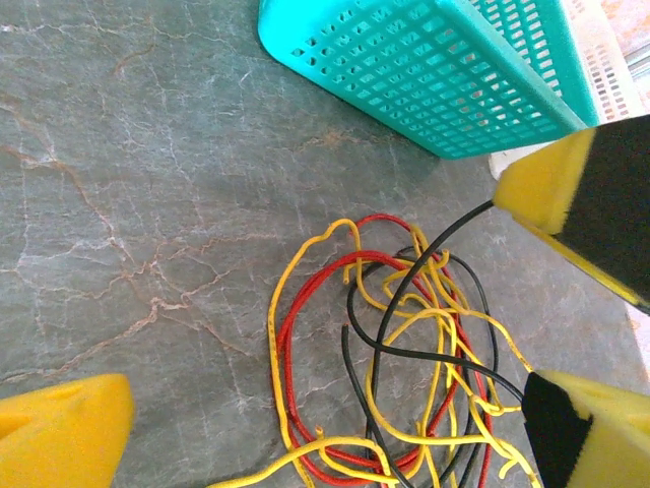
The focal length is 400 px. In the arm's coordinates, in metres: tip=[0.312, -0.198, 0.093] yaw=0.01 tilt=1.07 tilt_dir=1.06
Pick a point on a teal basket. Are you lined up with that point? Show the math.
Teal basket: at (470, 76)
Going straight down, the gripper lands at: (181, 403)
Gap right in the picture ≈ 0.105 m
Gap up in the picture ≈ 0.169 m
Picture right, in the arm's axes = (cos(yaw), sin(yaw)) = (cos(0.01), sin(0.01)) = (1.000, 0.010)
Picture up, in the arm's axes = (-sin(yaw), cos(yaw)) = (-0.010, 1.000)
Move = gap right · picture right + gap up · picture up = 0.105 · (1.000, 0.010) + 0.169 · (-0.010, 1.000) = (0.103, 0.170) m
New position = tip + move = (0.312, -0.198) + (0.103, 0.170) = (0.415, -0.028) m
Length of the move = √(0.103² + 0.170²) = 0.199 m
Lined up (within 0.02 m)? 0.199 ≥ 0.02, so no
